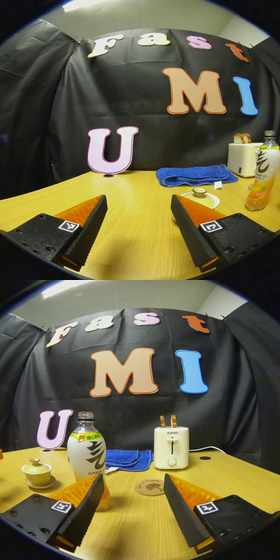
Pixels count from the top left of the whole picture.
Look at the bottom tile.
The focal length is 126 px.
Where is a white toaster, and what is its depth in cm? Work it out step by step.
Pixel: (171, 447)
Edge pixels: (153, 447), (188, 447)
Span in pixels = 188 - 153 = 35 px
True span ≈ 12.4 cm
Distance from the camera = focal length × true span / span in pixels = 126 × 12.4 / 35 = 44.6 cm
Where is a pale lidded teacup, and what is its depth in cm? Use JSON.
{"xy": [37, 472], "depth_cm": 20.3}
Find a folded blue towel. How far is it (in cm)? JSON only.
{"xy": [126, 458], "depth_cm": 52.1}
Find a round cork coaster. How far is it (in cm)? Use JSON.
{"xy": [149, 487], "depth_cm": 29.8}
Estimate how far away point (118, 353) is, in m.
0.678
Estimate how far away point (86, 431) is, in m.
0.179
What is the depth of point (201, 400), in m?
0.726
